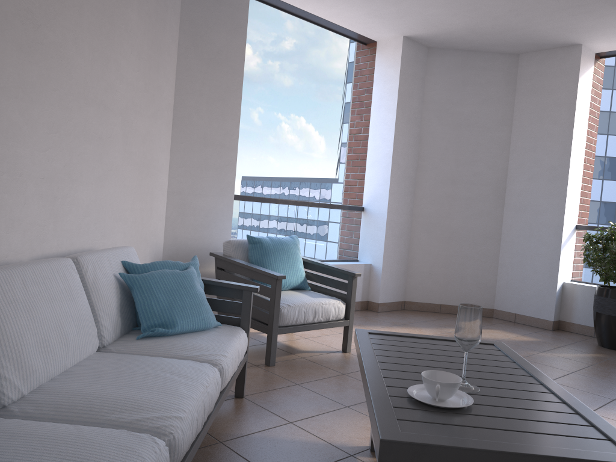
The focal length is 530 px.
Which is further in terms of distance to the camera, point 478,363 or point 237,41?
point 237,41

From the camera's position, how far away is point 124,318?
2.37 meters

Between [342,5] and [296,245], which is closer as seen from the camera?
[296,245]

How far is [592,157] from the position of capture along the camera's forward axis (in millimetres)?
5763

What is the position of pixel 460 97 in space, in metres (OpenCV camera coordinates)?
(1.67, -1.46, 5.84)

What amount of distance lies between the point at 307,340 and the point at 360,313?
1435 mm

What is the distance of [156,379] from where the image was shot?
180cm

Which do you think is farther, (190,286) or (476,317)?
(190,286)

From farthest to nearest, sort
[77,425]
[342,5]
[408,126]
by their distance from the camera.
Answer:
[408,126] > [342,5] > [77,425]

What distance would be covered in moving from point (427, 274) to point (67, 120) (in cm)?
441

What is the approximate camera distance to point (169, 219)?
3.90 m

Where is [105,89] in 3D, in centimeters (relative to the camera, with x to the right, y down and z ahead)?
(-103, -72, 270)

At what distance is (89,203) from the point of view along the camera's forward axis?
2.63 meters

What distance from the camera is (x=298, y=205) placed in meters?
5.18

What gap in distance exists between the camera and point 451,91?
19.2 ft

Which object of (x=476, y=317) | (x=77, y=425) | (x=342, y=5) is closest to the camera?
(x=77, y=425)

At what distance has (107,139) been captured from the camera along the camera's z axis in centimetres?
278

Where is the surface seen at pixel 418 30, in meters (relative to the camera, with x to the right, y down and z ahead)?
(1.11, -2.00, 5.33)

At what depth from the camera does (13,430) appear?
1.34 metres

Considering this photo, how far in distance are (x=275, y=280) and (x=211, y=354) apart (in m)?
1.22

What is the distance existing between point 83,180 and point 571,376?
11.3 ft

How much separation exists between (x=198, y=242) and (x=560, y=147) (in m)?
3.80

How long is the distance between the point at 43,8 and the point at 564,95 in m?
4.98
